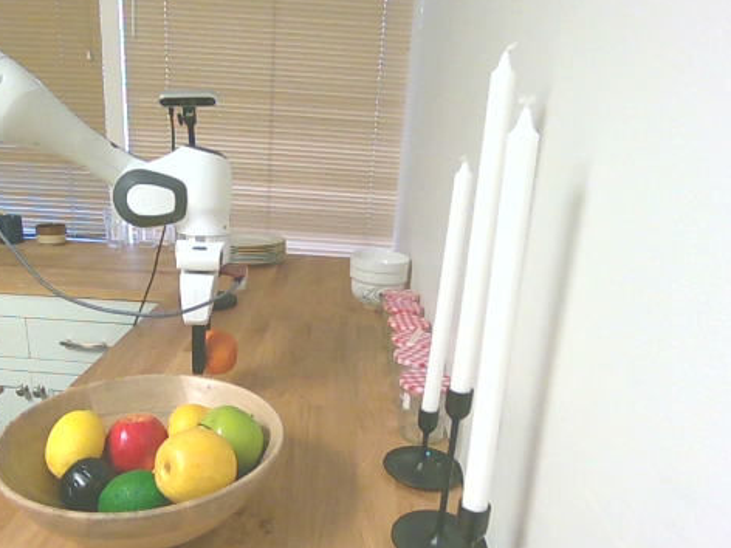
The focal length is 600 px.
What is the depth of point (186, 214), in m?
0.898
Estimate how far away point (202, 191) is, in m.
0.889
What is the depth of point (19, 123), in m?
0.837
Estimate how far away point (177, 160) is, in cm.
88.5
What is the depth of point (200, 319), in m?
0.887
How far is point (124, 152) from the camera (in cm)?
97.6
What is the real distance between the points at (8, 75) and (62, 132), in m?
0.117
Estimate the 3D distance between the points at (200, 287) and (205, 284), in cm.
0.8
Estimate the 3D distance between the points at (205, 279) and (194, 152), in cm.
18.6
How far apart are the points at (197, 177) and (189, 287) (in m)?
0.163
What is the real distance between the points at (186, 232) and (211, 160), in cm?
11.4
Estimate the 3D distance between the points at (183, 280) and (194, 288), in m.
0.019
